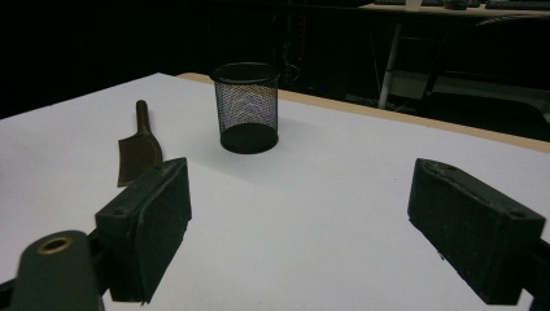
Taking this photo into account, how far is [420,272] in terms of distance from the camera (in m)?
0.22

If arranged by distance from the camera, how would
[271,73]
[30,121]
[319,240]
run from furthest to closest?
[30,121] > [271,73] > [319,240]

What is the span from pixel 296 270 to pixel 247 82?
20.2 centimetres

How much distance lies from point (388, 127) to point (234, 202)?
276 mm

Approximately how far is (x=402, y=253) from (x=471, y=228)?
0.622ft

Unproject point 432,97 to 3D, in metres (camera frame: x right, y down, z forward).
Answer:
(0.645, -0.233, 1.143)

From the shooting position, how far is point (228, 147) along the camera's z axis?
1.239ft

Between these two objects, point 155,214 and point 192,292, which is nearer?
point 155,214

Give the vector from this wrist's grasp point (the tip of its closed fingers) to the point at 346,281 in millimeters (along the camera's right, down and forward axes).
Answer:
(47, 92, 104)

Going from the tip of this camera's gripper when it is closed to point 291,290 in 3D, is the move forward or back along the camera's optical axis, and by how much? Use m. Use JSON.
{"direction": "forward", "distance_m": 0.099}

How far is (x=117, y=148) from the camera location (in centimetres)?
38.5

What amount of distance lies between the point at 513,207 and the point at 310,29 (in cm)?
218.7

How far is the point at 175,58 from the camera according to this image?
1612 millimetres

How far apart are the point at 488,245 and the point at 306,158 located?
0.981 feet

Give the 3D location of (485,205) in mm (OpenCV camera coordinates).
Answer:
(50, 12, 66)

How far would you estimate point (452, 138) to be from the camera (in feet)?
1.33

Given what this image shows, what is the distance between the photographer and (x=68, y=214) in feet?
0.91

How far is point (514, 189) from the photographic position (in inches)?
12.18

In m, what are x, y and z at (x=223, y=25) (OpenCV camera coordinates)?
(-0.294, -0.752, 1.628)

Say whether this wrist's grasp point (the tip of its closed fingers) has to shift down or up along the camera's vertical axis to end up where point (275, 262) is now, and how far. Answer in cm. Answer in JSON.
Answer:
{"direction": "down", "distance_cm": 8.2}

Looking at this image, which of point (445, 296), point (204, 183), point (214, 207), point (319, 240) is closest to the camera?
point (445, 296)

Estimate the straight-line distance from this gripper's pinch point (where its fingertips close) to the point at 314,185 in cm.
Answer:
20.9

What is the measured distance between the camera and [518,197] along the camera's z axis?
298mm

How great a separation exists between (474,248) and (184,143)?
37.4 cm

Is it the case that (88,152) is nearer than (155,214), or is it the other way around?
(155,214)

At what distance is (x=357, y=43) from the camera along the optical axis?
1.94m

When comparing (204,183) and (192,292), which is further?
(204,183)
